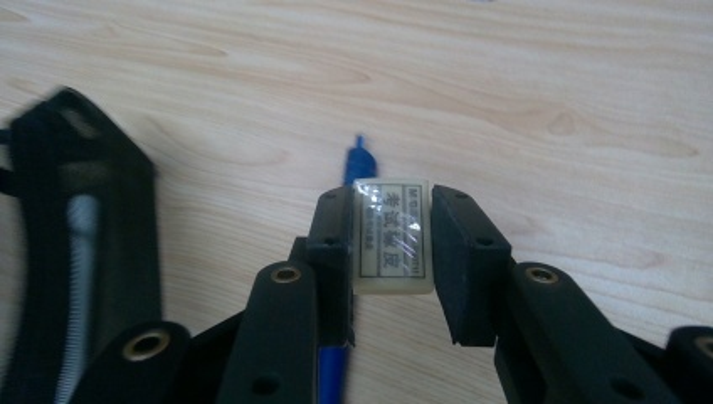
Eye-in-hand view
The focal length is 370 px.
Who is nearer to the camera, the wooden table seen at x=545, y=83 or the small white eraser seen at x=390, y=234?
the small white eraser
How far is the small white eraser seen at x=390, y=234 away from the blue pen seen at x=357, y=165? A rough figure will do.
8 centimetres
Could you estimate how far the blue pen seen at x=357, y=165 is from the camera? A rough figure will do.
18 centimetres
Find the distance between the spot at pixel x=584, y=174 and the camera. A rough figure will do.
17 centimetres
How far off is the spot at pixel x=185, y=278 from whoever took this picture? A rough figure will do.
17 centimetres
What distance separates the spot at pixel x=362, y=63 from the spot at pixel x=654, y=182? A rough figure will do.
16 centimetres
